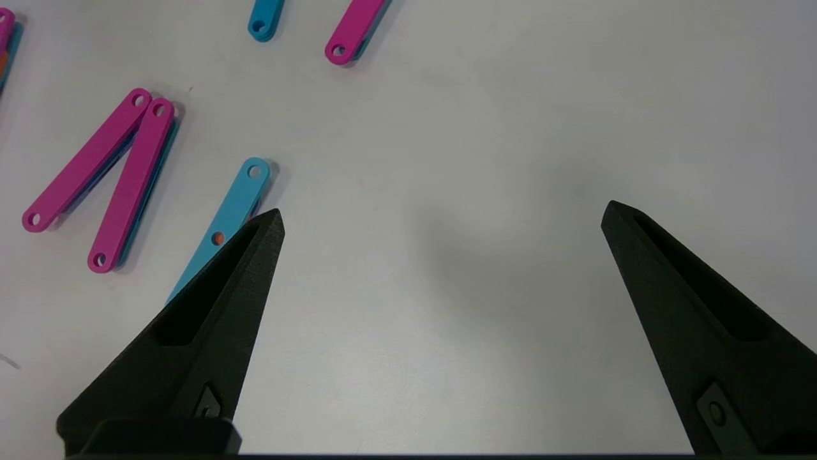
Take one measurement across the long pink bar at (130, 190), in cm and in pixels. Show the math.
Real span ≈ 12.8 cm
Edges: (98, 272), (166, 100)
Apparent span = sqrt((166 - 98)^2 + (272 - 100)^2) = 185 px
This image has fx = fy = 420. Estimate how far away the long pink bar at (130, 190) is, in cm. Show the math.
Depth = focal length * real span / apparent span = 420 * 12.8 / 185 = 29.1 cm
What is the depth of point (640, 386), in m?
0.234
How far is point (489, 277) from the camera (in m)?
0.255
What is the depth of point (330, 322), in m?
0.263
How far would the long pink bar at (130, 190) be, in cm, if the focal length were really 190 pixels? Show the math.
Depth = focal length * real span / apparent span = 190 * 12.8 / 185 = 13.1 cm
